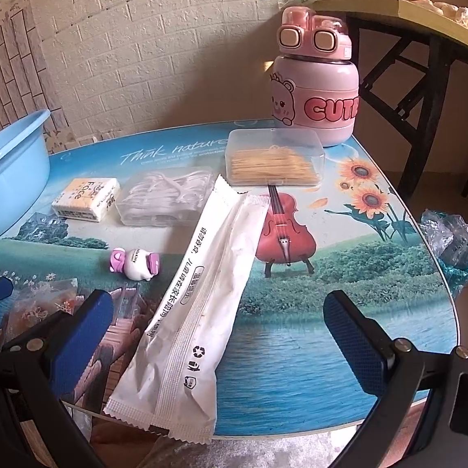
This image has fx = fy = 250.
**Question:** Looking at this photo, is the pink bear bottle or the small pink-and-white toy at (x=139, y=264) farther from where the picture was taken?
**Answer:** The pink bear bottle is the farther one.

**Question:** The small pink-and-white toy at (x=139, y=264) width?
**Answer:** roughly 0.021 meters

